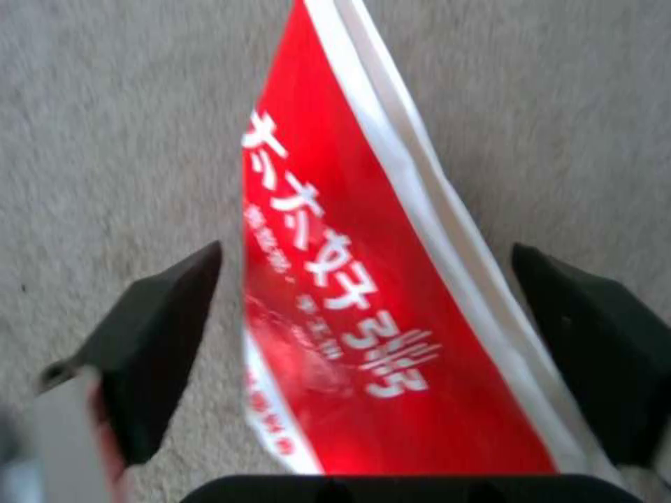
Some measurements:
Measure pixel column 618, row 121 to pixel column 161, row 154, straight line.
Options: 20.3 cm | 4.7 cm | 9.7 cm | 42.4 cm
Answer:
20.3 cm
Pixel column 71, row 128 — depth?
Options: 13.3 cm | 6.2 cm
Answer:
13.3 cm
How far is pixel column 161, row 154 from me, looking through this camera?
Options: 7.4 cm | 13.7 cm
Answer:
13.7 cm
Judge whether pixel column 567, row 199 lies more than 9.4 cm away from the camera.
Options: No | Yes
Answer:
Yes
